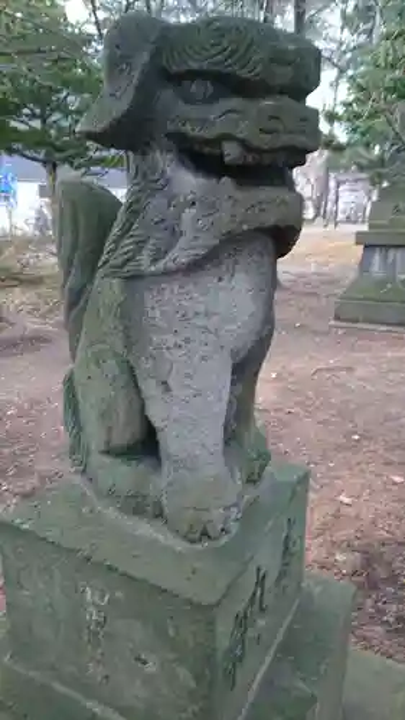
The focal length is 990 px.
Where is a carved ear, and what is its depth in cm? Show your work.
Pixel: (123, 79)
Edges: (101, 144), (143, 15)
Span in the image = √((143 - 101)² + (144 - 15)²) = 136 px
Real span ≈ 18.4 cm
Depth = focal length × real span / span in the image = 990 × 18.4 / 136 = 133.9 cm
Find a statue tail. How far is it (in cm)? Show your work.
Pixel: (79, 277)
Edges: (74, 464), (82, 182)
Span in the image = √((82 - 74)² + (464 - 182)²) = 282 px
Real span ≈ 43.4 cm
Depth = focal length × real span / span in the image = 990 × 43.4 / 282 = 152.4 cm
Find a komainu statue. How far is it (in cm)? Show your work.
Pixel: (183, 264)
Edges: (149, 514), (214, 18)
Span in the image = √((214 - 149)² + (514 - 18)²) = 500 px
Real span ≈ 71.8 cm
Depth = focal length × real span / span in the image = 990 × 71.8 / 500 = 142.2 cm
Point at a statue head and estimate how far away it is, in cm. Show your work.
Pixel: (208, 92)
Edges: (104, 81), (314, 113)
Span in the image = √((314 - 104)² + (113 - 81)²) = 212 px
Real span ≈ 28.6 cm
Depth = focal length × real span / span in the image = 990 × 28.6 / 212 = 133.6 cm
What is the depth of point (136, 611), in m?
1.45
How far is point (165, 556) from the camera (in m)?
1.46
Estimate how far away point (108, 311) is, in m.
1.46
